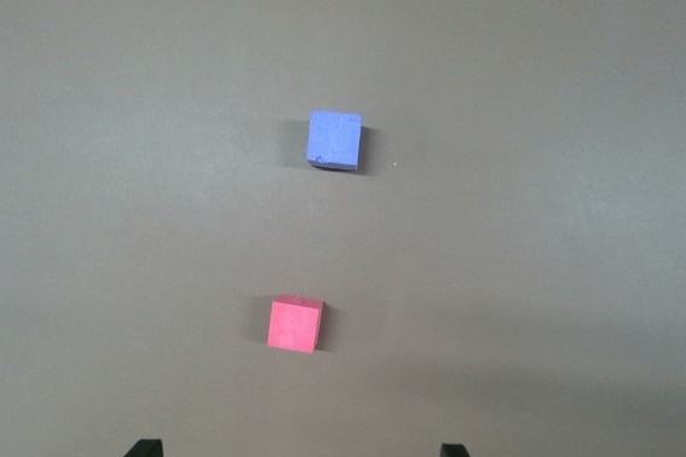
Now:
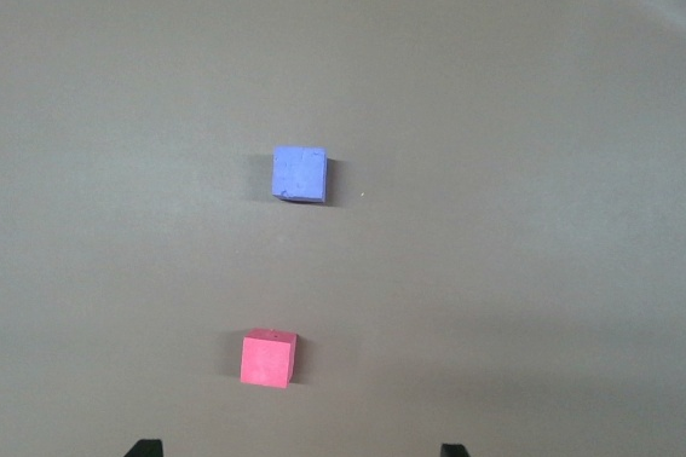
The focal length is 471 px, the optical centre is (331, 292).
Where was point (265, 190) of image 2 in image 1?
[298, 156]
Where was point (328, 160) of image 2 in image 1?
[363, 127]
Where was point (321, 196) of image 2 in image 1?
[355, 163]
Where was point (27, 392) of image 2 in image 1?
[55, 349]
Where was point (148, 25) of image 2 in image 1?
out of view
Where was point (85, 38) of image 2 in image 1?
out of view
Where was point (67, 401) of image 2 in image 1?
[94, 360]
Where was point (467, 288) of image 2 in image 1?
[496, 262]
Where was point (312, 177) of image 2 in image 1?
[348, 143]
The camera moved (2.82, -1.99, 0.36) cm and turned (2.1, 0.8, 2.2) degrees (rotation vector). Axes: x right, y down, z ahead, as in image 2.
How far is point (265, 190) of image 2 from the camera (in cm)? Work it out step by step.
Same point in image 1: (298, 156)
Lens distortion: small
With the camera's turn undone = (298, 156) rotated by (-2.1, -0.8, -2.2) degrees = (287, 176)
Shift in x = 287 - 265 = 22 px
Pixels from centre = 287 - 331 = -44 px
Depth = (focal length * move right - pixels from centre * move ahead) / shift = (471 * 2.82 - (-44) * 0.36) / 22 = (1328.22 - (-15.84)) / 22 = 1344.06 / 22 = 61.1 cm
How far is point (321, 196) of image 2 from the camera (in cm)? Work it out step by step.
Same point in image 1: (355, 163)
Lens distortion: small
With the camera's turn undone = (355, 163) rotated by (-2.1, -0.8, -2.2) degrees = (344, 181)
Shift in x = 344 - 321 = 23 px
Pixels from centre = 344 - 331 = 13 px
Depth = (focal length * move right - pixels from centre * move ahead) / shift = (471 * 2.82 - 13 * 0.36) / 23 = (1328.22 - 4.68) / 23 = 1323.54 / 23 = 57.5 cm
